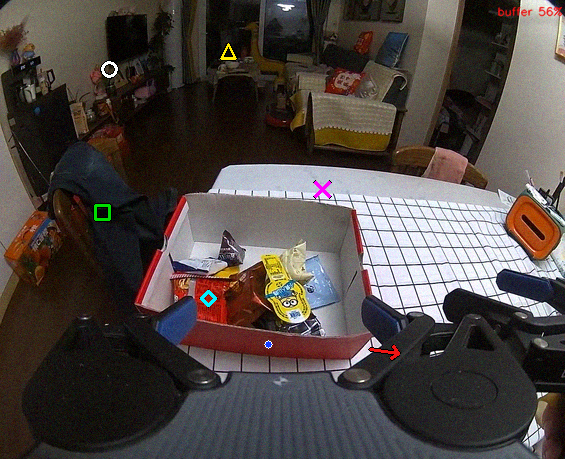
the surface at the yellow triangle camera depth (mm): 3724
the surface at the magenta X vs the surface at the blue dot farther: surface at the magenta X
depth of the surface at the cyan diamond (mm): 339
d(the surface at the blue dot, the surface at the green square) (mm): 663
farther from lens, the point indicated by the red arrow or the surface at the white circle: surface at the white circle
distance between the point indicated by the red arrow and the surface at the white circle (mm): 3594
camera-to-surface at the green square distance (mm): 659
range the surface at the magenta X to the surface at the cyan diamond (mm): 385
